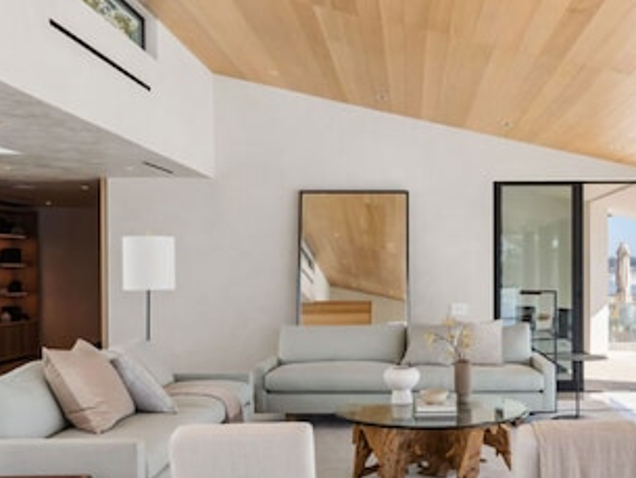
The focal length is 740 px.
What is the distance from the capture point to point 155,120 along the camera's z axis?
21.4ft

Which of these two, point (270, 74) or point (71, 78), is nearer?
point (71, 78)

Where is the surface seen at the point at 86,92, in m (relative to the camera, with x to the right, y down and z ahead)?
(-1.52, -0.96, 5.28)

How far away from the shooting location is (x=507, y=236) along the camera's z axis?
785 centimetres

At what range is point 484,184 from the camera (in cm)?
775

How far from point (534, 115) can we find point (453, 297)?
2195 mm

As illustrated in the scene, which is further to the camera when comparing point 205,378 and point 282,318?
point 282,318

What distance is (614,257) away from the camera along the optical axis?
42.8 feet

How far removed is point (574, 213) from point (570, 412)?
2235mm

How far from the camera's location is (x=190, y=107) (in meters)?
7.45

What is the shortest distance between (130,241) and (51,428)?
7.58 ft

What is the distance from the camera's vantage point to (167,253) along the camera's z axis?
6346mm

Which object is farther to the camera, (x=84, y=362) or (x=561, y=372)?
(x=561, y=372)

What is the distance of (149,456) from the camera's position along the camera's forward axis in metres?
3.87

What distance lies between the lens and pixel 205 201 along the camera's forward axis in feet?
26.6

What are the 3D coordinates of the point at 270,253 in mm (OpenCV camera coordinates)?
(-486, 164, 7990)

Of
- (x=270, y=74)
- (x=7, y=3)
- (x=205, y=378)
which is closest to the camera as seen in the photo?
(x=7, y=3)

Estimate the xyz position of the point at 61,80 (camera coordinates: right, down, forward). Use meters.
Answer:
(-1.57, -0.97, 4.95)

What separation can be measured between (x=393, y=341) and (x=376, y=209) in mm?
1582

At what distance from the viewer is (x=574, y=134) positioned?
6749mm

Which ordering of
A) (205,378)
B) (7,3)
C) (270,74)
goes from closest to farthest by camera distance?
(7,3) → (205,378) → (270,74)

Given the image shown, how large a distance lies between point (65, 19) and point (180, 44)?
7.29 ft

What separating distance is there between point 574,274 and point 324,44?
368 centimetres
